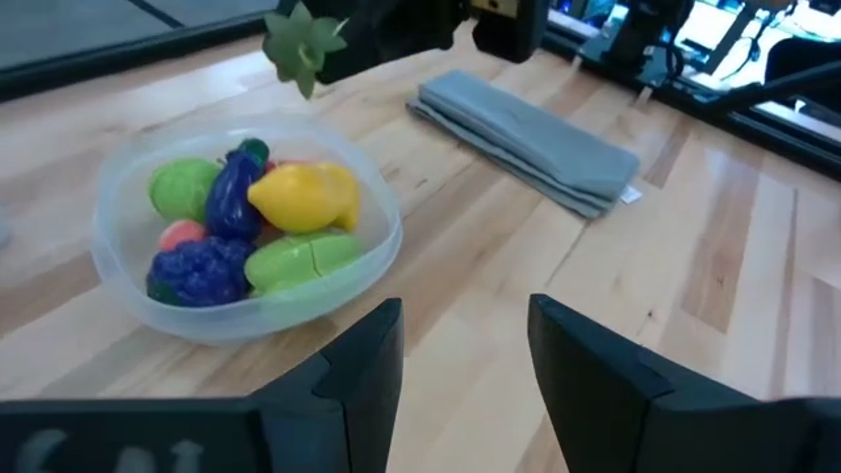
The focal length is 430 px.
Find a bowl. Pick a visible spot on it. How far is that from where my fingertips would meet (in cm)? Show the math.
Where the fingertips would meet: at (464, 315), depth ≈ 11.0 cm
Bowl: at (298, 139), depth ≈ 33.4 cm
Ahead = object depth - fingertip depth = 33.4 - 11.0 = 22.4 cm
Right of the fingertips ≈ -10.9 cm
Down from the fingertips ≈ -9.9 cm
Total distance = sqrt(ahead^2 + right^2 + down^2) = sqrt(22.4^2 + (-10.9)^2 + (-9.9)^2) = 26.8 cm
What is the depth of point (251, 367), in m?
0.245
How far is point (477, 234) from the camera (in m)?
0.352
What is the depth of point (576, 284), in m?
0.334
